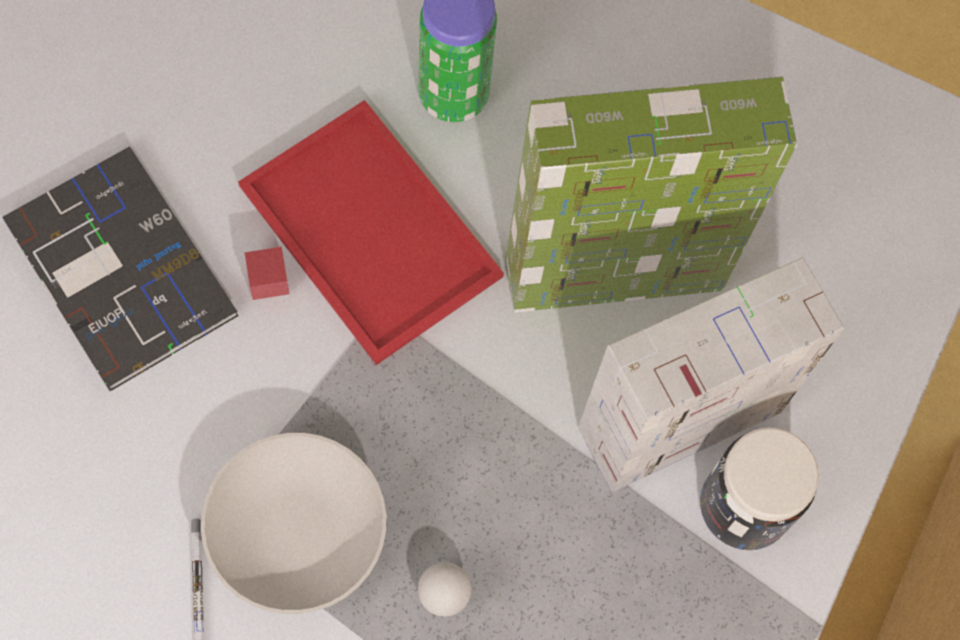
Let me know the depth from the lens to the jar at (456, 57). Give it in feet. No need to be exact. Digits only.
5
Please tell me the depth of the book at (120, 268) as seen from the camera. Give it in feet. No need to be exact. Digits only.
5
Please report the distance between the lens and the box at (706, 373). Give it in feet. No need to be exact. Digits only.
4
